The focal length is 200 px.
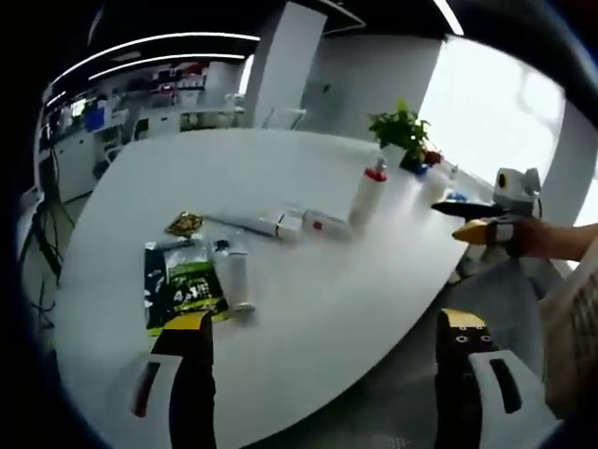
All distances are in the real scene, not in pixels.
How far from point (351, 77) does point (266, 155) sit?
9.055 ft

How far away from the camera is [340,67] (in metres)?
2.373

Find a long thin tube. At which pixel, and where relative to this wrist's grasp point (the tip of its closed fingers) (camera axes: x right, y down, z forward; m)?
(241, 224), offset (-0.132, -0.061, 0.207)

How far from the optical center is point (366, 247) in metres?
0.379

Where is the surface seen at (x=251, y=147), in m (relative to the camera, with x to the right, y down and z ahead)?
(-0.266, -0.332, 0.716)

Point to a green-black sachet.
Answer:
(183,290)

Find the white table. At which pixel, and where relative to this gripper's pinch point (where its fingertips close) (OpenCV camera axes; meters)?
(308,309), offset (-0.009, 0.053, 0.120)

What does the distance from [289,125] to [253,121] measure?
4.626ft

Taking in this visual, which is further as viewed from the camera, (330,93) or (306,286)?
(330,93)

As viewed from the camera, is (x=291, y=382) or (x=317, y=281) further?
(x=317, y=281)

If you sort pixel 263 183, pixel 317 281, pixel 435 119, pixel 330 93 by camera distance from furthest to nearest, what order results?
pixel 330 93 > pixel 435 119 > pixel 263 183 > pixel 317 281

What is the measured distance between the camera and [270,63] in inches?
72.90

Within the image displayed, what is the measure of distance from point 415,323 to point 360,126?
2.929 m

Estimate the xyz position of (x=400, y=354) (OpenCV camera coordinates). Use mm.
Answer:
(109, 165, 209)

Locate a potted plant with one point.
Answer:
(402, 131)

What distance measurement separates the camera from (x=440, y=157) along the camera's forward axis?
1.187 m

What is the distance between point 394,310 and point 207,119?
493.0cm

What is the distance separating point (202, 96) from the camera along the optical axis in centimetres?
199.8

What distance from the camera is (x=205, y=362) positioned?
0.061 metres

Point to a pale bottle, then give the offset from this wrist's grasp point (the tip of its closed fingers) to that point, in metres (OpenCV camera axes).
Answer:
(434, 182), offset (0.520, -0.259, 0.626)

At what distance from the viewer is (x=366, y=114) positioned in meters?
2.456

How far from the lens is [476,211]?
247mm

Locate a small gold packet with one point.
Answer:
[184,224]
